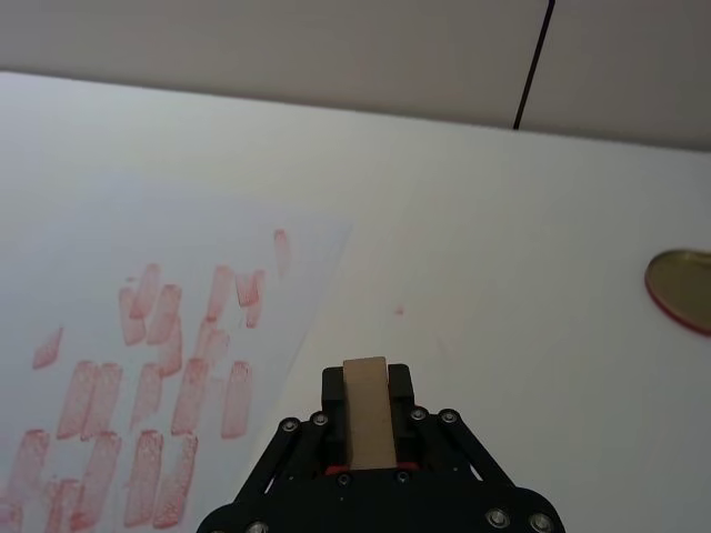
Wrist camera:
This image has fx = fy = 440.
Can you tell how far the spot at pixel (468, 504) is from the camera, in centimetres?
Roughly 10.6 cm.
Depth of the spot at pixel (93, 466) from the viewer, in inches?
Roughly 8.2 in.
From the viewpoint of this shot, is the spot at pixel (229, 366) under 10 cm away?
No.
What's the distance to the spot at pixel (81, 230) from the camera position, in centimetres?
Roughly 30.7 cm.
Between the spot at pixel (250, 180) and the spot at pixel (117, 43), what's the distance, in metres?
Roughly 0.212 m.
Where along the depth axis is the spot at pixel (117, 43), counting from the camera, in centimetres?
Roughly 40.6 cm.
